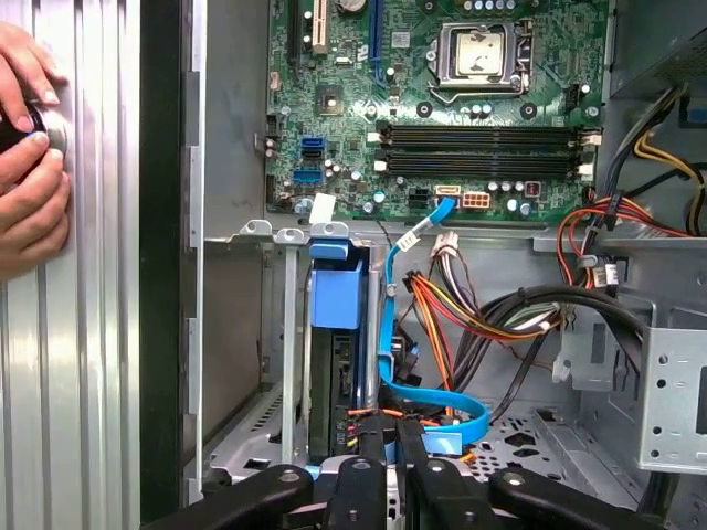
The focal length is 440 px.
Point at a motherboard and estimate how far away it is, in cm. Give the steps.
Pixel: (409, 104)
Opposite edges: (269, 107), (602, 111)
Apparent span = sqrt((602 - 269)^2 + (111 - 107)^2) = 333 px
Real span: about 25.0 cm
Distance = focal length * real span / apparent span = 440 * 25.0 / 333 = 33.0 cm
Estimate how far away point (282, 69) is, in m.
0.343
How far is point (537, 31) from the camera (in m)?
0.319
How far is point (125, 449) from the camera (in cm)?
39.8
